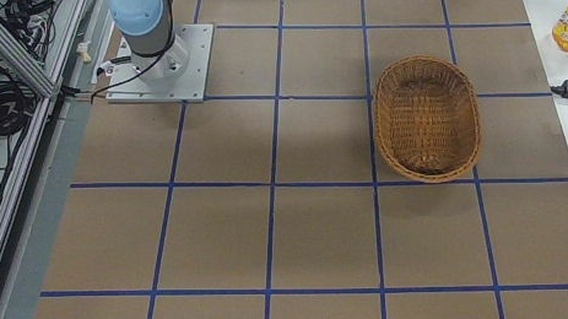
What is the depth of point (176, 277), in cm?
96.1
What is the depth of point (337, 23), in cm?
130.4
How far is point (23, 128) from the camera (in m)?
1.872
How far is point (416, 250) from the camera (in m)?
0.983
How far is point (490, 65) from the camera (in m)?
1.226
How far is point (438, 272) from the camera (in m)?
0.959
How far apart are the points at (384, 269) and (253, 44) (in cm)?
69.0
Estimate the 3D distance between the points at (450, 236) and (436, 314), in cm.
16.9
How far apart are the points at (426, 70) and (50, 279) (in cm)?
98.8
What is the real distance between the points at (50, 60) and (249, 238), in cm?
158.2
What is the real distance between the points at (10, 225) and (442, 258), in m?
1.615
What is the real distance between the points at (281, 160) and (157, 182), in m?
0.294
